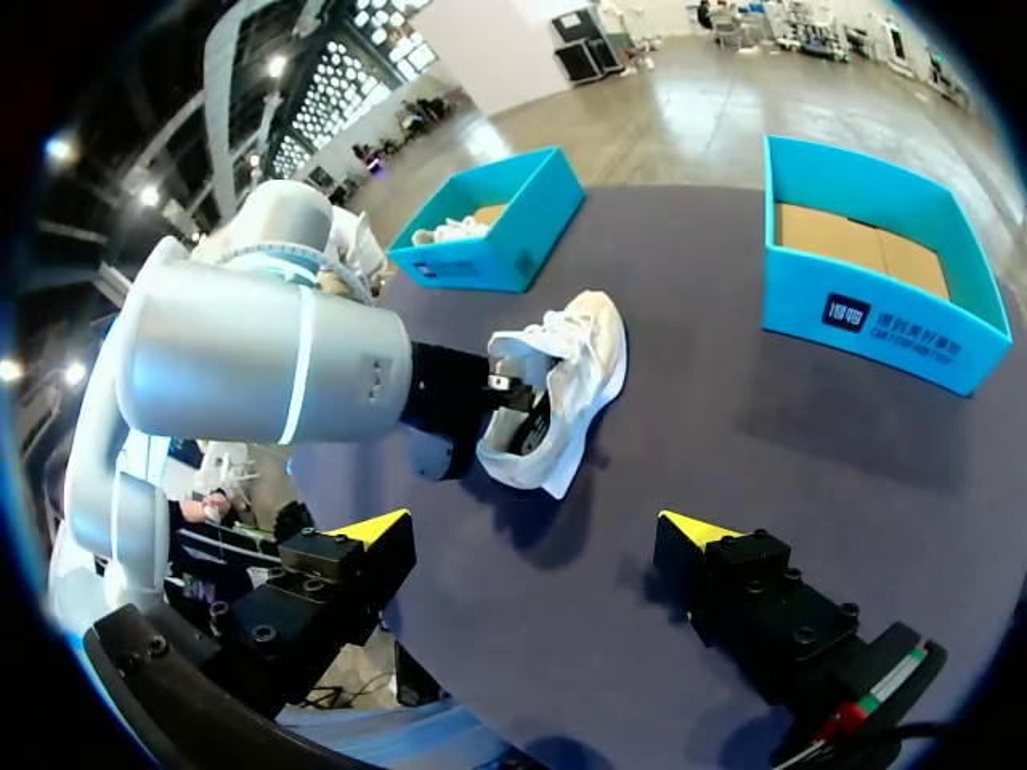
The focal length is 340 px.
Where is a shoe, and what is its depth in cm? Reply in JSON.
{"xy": [572, 356], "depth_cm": 36.6}
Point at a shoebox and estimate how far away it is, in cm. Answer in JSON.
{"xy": [530, 193], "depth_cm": 53.7}
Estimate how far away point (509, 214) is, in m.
0.517
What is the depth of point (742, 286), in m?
0.400
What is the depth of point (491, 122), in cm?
415.6
